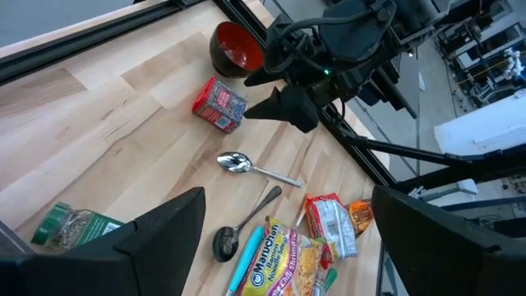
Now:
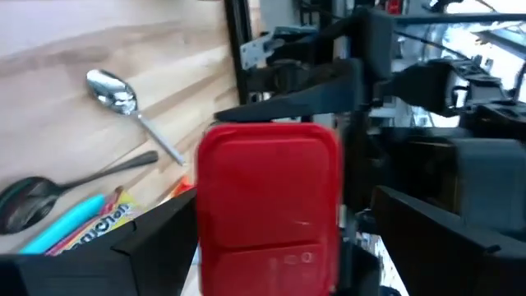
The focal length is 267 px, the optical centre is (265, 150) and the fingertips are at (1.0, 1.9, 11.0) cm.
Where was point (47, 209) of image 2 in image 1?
[236, 244]
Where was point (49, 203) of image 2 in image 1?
[236, 239]
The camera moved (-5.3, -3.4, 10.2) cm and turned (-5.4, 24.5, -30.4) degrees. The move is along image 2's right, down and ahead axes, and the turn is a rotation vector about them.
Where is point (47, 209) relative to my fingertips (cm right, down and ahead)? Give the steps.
Match in image 1: (236, 244)
Lens distortion: small
With the camera's turn undone = (236, 244) rotated by (5.4, -24.5, 30.4) degrees = (67, 167)
Disparity in y = 167 - 209 = -42 px
Pixels from centre = 167 - 150 = 17 px
Depth = (focal length * move down - pixels from centre * move ahead) / disparity = (267 * (-3.4) - 17 * 10.2) / (-42) = (-907.8 - 173.4) / (-42) = -1081.2 / (-42) = 25.7 cm
Right of the camera ~ -21.3 cm
Down from the camera ~ 5.7 cm
From the fingertips = (right, down, depth) - fingertips = (-21.3, 5.7, 25.7) - (1.0, 1.9, 11.0) = (-22.3, 3.8, 14.7) cm
Would the fingertips close on that exact spot? no
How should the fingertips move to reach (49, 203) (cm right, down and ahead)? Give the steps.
Match in image 1: (236, 239)
Lens distortion: small
With the camera's turn undone = (236, 239) rotated by (5.4, -24.5, 30.4) degrees = (70, 162)
Disparity in y = 162 - 203 = -41 px
Pixels from centre = 162 - 150 = 12 px
Depth = (focal length * move down - pixels from centre * move ahead) / disparity = (267 * (-3.4) - 12 * 10.2) / (-41) = (-907.8 - 122.4) / (-41) = -1030.2 / (-41) = 25.1 cm
Right of the camera ~ -20.5 cm
Down from the camera ~ 5.0 cm
From the fingertips = (right, down, depth) - fingertips = (-20.5, 5.0, 25.1) - (1.0, 1.9, 11.0) = (-21.5, 3.1, 14.1) cm
Would the fingertips close on that exact spot? no
